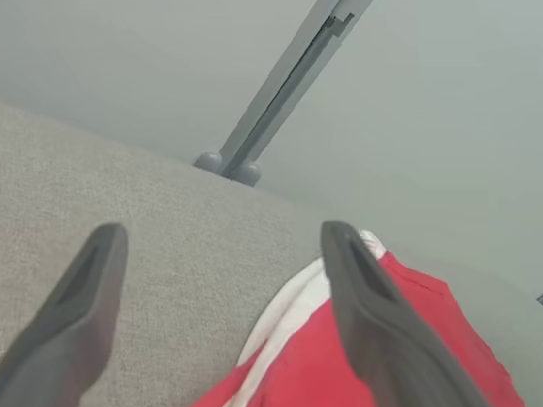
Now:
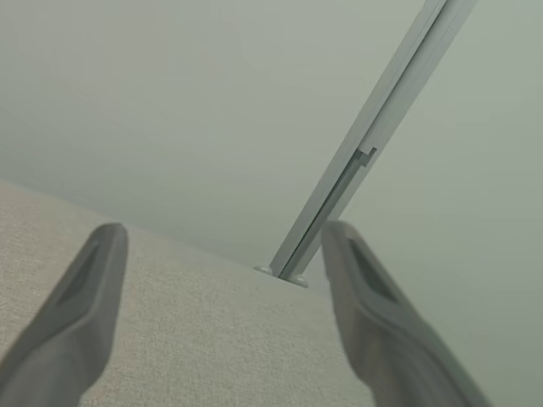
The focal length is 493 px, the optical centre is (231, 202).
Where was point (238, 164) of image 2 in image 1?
[184, 26]
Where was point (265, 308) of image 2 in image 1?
[218, 232]
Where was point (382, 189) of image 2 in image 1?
[354, 64]
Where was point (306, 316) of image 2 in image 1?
[269, 237]
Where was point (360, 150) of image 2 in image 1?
[334, 16]
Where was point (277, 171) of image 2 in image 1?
[233, 38]
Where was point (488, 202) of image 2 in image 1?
[468, 84]
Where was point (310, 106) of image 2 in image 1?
out of view
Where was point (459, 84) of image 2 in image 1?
out of view
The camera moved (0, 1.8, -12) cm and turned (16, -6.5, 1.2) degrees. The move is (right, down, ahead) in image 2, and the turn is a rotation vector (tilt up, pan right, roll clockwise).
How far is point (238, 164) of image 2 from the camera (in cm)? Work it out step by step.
In image 1: (184, 26)
Lens distortion: small
Without the rotation = (184, 26) rotated by (-16, 6.5, -1.2) degrees = (239, 172)
Disparity in y = 172 - 164 = 8 px, too small to triangulate
Estimated depth ≈ 74.6 cm
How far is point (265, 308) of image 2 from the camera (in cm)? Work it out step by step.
In image 1: (218, 232)
Lens distortion: small
Without the rotation = (218, 232) rotated by (-16, 6.5, -1.2) degrees = (277, 377)
Disparity in y = 377 - 308 = 69 px
Pixels from centre = 377 - 202 = 175 px
Depth = (focal length × move down - pixels from centre × move ahead) / disparity = (493 × 1.8 - 175 × (-12)) / 69 = (887.4 - (-2100)) / 69 = 2987.4 / 69 = 43.3 cm
